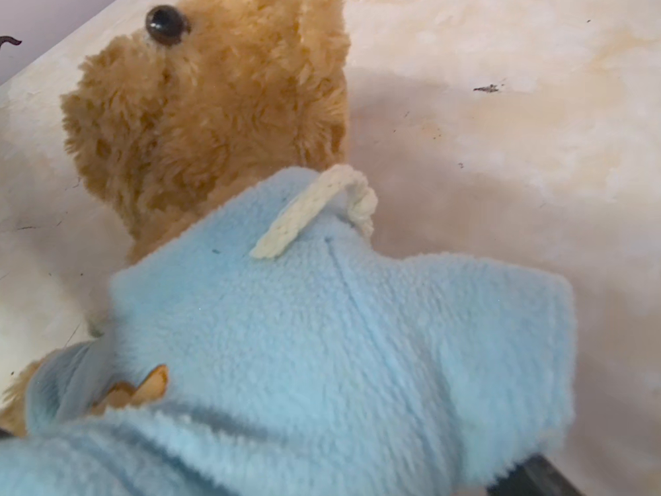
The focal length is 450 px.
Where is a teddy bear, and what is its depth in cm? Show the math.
Pixel: (209, 101)
Endpoints: (74, 160), (344, 28)
Span in pixels = √((344 - 74)² + (160 - 28)²) = 301 px
Actual span ≈ 11.3 cm
Depth = focal length · actual span / span in pixels = 450 · 11.3 / 301 = 16.9 cm
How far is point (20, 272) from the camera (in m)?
0.296
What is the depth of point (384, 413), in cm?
7.8
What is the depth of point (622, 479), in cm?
13.7
